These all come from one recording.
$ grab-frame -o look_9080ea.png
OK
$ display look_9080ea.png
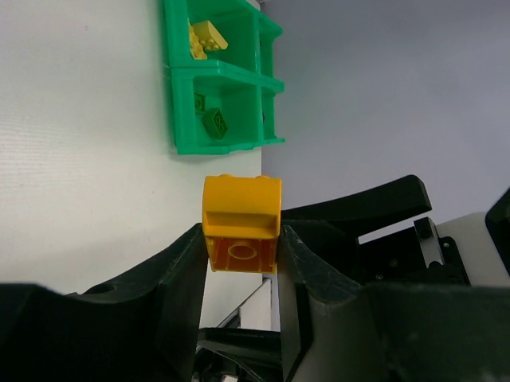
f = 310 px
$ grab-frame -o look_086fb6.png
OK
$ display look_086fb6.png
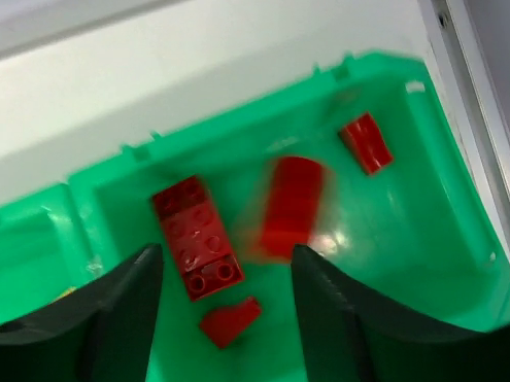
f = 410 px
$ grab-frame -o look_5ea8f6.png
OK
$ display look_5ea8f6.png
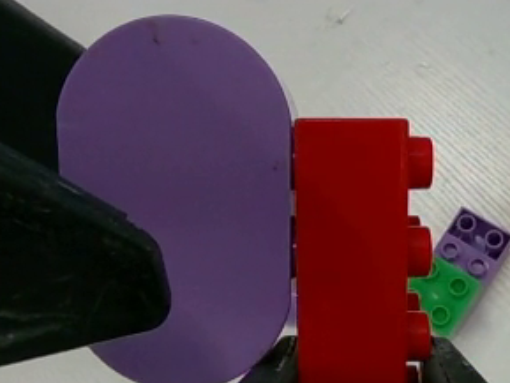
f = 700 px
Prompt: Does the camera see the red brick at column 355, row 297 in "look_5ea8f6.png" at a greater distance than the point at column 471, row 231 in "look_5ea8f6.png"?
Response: No.

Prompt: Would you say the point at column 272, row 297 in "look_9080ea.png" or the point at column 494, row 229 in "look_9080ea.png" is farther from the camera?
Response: Of the pair the point at column 272, row 297 in "look_9080ea.png" and the point at column 494, row 229 in "look_9080ea.png", the one farther out is the point at column 272, row 297 in "look_9080ea.png".

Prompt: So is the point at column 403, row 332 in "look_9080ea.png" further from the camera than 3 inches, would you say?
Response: No.

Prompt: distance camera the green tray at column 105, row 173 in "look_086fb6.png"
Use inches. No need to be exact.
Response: Judging by eye, the green tray at column 105, row 173 in "look_086fb6.png" is 7 inches from the camera.

